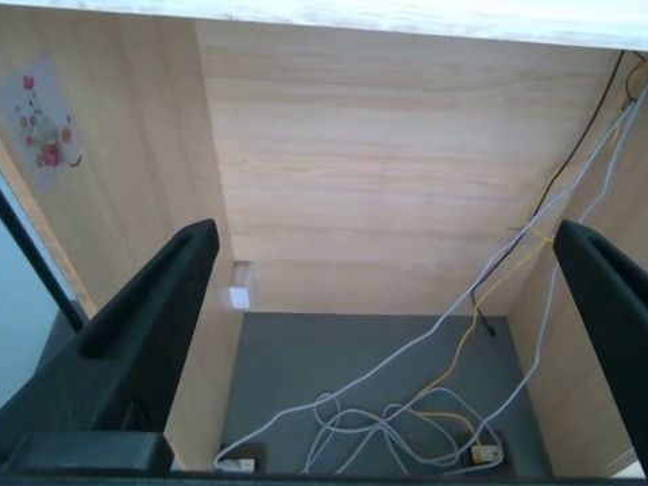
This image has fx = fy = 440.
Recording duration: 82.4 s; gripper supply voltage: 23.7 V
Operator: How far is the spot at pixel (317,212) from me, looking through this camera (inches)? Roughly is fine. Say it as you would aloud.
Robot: Thirty-eight inches.
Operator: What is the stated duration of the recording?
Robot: 82.4 s
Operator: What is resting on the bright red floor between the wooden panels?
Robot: The floor is grey; cables rest on it.
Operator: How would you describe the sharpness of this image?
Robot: The image is slightly soft, with fine details somewhat blurred.
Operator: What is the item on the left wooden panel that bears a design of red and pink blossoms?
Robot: It is a decorative flower sticker.
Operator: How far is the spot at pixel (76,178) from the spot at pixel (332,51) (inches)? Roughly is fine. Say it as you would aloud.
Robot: Eighteen inches.
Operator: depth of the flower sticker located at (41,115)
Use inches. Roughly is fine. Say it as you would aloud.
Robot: Fourteen inches.
